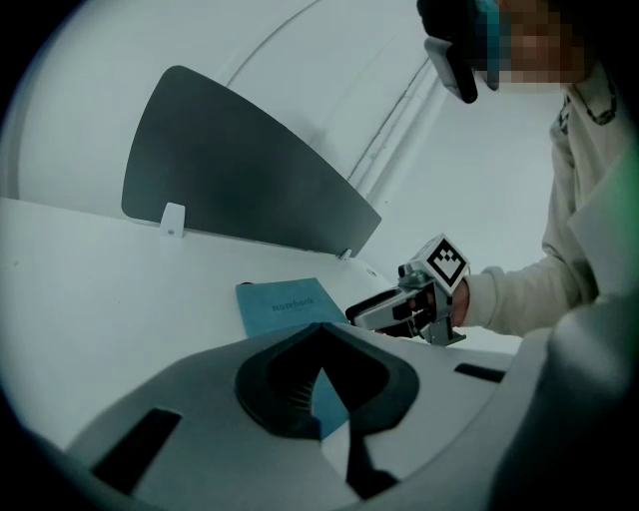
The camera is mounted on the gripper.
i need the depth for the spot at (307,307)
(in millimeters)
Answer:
224 mm
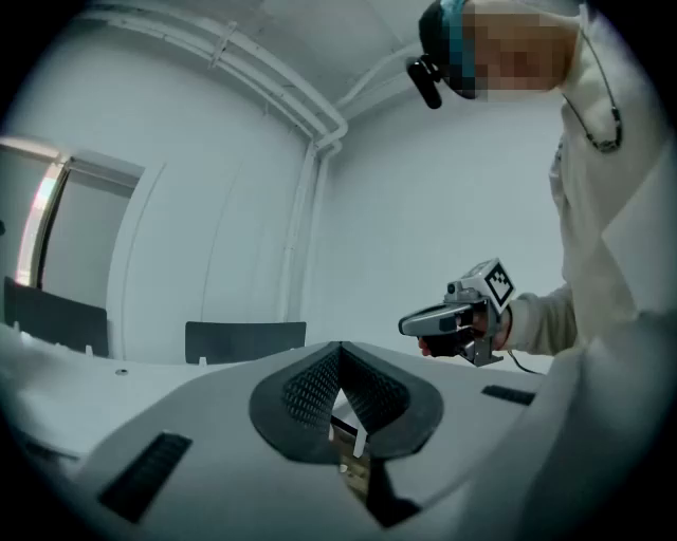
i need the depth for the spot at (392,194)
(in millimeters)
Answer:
1268 mm
